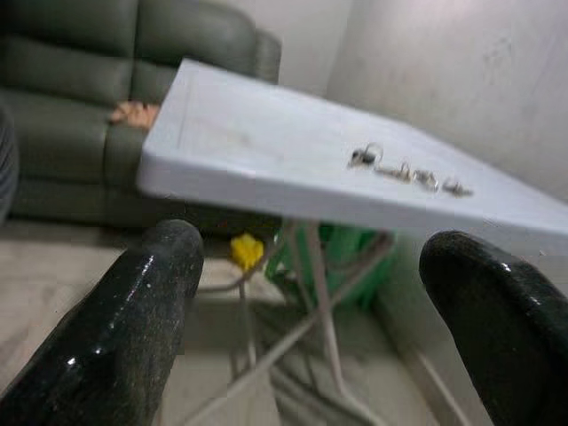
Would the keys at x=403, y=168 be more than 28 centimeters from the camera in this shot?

yep

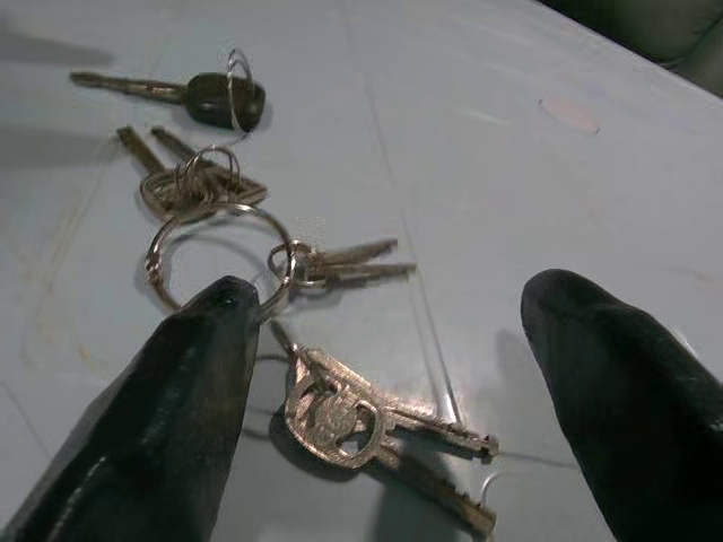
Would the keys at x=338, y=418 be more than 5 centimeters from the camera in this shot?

yep

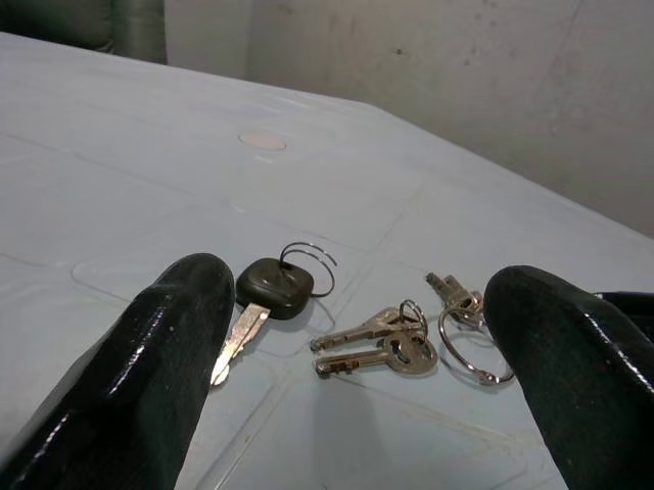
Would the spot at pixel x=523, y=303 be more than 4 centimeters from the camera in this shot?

yep

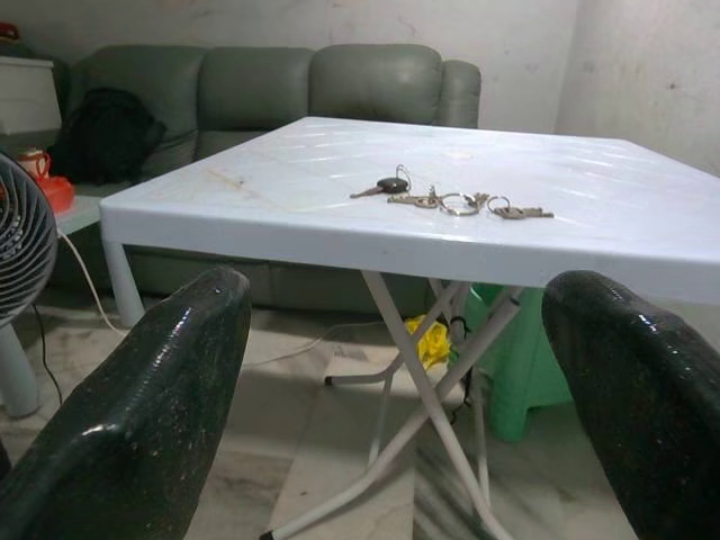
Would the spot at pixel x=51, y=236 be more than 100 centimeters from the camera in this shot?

nope

